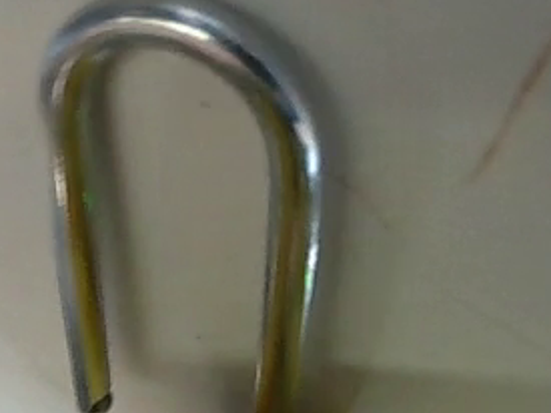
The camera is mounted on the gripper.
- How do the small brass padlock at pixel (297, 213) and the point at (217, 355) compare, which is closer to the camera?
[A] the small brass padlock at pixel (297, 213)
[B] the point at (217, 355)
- A
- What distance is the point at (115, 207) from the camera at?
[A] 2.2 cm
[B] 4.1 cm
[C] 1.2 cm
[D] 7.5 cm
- D
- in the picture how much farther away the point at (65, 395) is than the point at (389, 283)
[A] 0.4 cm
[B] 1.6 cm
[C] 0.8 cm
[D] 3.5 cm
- D
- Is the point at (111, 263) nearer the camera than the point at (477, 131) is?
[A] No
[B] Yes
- A
